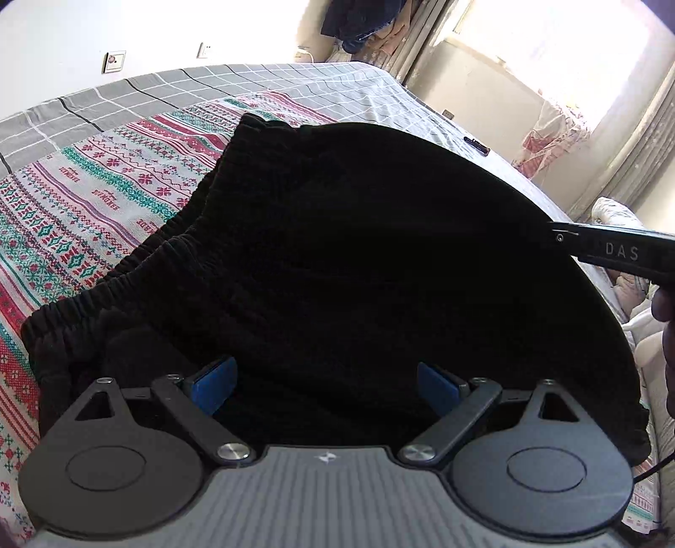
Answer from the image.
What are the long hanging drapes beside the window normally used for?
They are curtains, normally used to block light and give privacy.
Of the spot at (x=560, y=191) and the spot at (x=419, y=157), which has the smaller depth? Reply in plain English.
The spot at (x=419, y=157) is closest.
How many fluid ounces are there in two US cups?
There are 16 US fluid ounces in two US cups.
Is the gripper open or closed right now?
The gripper is open, with its two jaws spread wide apart.
Quick one: depth of the spot at (x=128, y=136)? Reply in plain English.
Looks like 30.0 centimeters.
How much distance separates the camera from the spot near (x=85, y=197)? Reply in plain English.
Its depth is about 21.8 centimeters.
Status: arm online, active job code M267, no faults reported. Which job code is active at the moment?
M267
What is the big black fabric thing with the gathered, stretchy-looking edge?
A piece of black clothing
